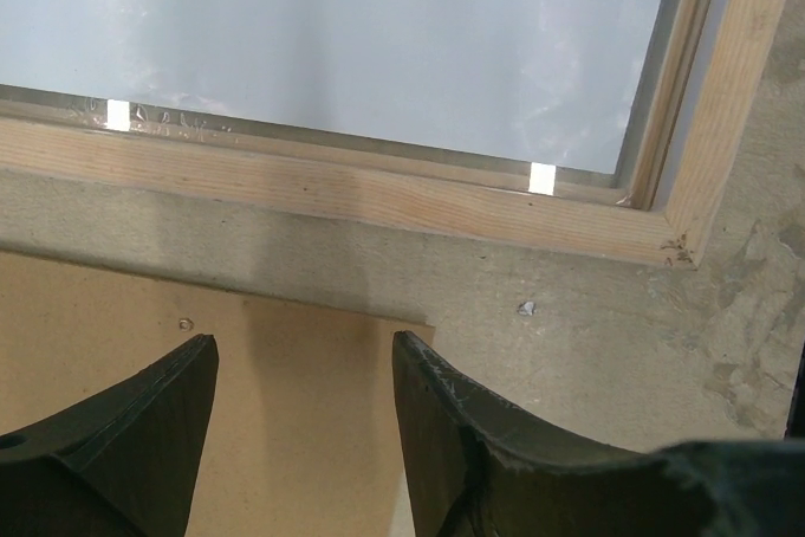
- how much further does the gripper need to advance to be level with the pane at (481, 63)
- 2.6 in
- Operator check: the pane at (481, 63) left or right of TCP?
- Right
